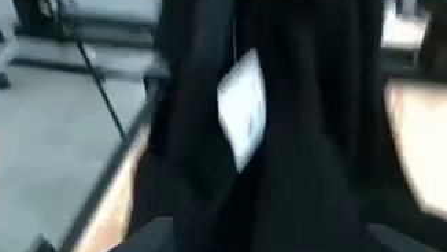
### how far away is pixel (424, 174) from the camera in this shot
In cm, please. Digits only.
48.9

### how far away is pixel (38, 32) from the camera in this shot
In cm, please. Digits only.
71.6

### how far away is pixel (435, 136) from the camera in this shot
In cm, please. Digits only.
53.7

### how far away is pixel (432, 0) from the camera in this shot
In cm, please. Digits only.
53.9

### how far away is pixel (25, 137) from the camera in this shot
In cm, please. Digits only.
162.9

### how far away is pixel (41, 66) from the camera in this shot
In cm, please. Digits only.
196.4

